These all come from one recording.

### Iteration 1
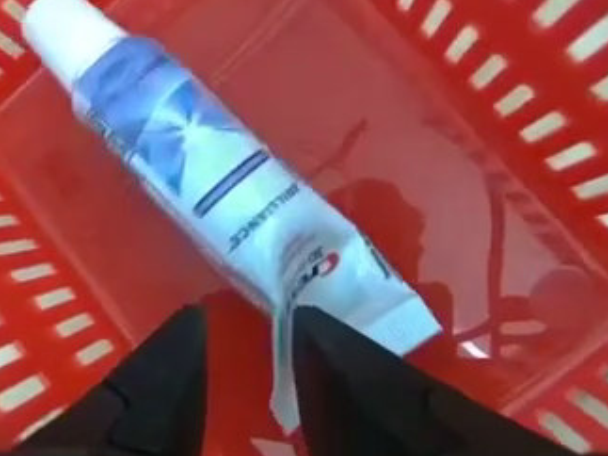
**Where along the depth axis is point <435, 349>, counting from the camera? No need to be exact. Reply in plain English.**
Measured from the camera, point <435, 349> is 13cm away.

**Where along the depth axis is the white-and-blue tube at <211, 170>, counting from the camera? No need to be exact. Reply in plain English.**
The depth of the white-and-blue tube at <211, 170> is 11cm.

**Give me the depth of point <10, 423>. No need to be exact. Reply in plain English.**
The depth of point <10, 423> is 9cm.

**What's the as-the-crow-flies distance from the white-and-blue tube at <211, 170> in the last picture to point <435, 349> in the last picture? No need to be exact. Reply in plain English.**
The 3D distance between the white-and-blue tube at <211, 170> in the last picture and point <435, 349> in the last picture comes to 6cm.


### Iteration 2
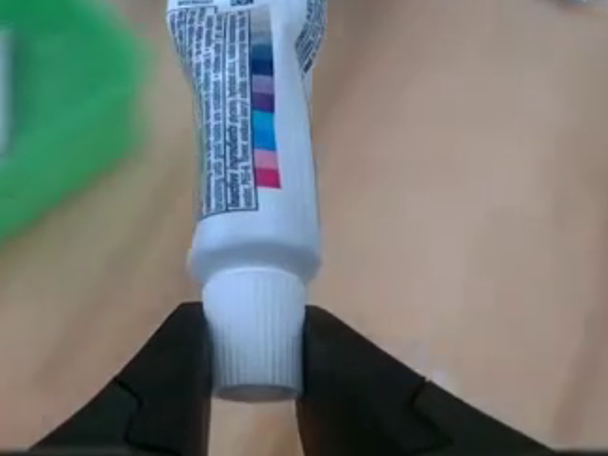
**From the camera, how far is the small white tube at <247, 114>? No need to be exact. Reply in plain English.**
The small white tube at <247, 114> has a depth from the camera of 11cm.

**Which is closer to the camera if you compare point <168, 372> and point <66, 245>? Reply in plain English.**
Of point <168, 372> and point <66, 245>, the one in front from the camera's view is point <168, 372>.

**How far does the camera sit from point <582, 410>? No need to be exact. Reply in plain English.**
Looking through the camera, point <582, 410> is about 22cm away.

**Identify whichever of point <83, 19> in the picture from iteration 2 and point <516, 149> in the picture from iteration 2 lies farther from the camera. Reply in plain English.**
Between point <83, 19> in the picture from iteration 2 and point <516, 149> in the picture from iteration 2, the object deeper in the scene is point <516, 149> in the picture from iteration 2.


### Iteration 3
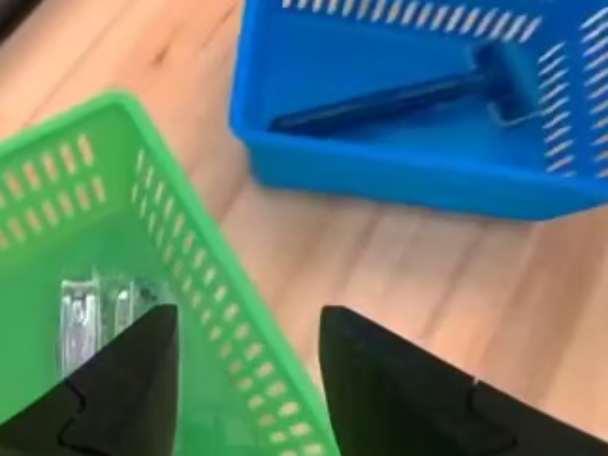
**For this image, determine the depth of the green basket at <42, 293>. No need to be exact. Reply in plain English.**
In camera coordinates, the green basket at <42, 293> has a depth of 22cm.

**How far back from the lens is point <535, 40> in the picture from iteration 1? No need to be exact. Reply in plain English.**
Relative to the camera, point <535, 40> in the picture from iteration 1 sits at a depth of 10cm.

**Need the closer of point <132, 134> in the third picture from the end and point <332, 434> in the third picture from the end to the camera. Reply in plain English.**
Of point <132, 134> in the third picture from the end and point <332, 434> in the third picture from the end, the lower depth value goes to point <332, 434> in the third picture from the end.

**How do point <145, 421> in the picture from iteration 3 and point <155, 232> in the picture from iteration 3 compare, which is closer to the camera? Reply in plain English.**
Between point <145, 421> in the picture from iteration 3 and point <155, 232> in the picture from iteration 3, the lens is nearest to point <145, 421> in the picture from iteration 3.

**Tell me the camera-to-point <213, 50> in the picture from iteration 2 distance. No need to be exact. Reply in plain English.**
Along the camera's viewing axis, point <213, 50> in the picture from iteration 2 is 11cm out.

